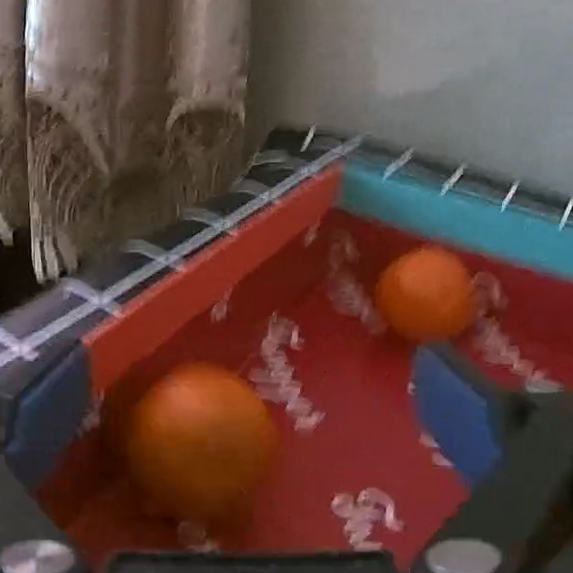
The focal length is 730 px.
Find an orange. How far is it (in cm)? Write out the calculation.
Location: (422, 291)
Endpoints: (379, 311), (471, 281)
Size in pixels = sqrt((471 - 379)^2 + (311 - 281)^2) = 97 px
True size ≈ 3.9 cm
Depth = focal length * true size / size in pixels = 730 * 3.9 / 97 = 29.4 cm
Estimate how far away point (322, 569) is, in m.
0.057
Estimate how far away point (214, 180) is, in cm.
56.9
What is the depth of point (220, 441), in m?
0.192
